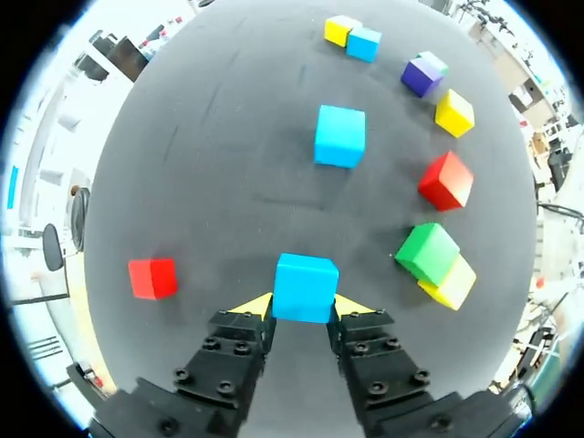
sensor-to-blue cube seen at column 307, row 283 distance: 8.9 cm
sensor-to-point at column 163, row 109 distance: 15.0 cm
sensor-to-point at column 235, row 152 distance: 13.9 cm
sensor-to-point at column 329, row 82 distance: 14.1 cm
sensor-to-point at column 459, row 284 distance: 9.5 cm
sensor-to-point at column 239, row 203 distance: 13.6 cm
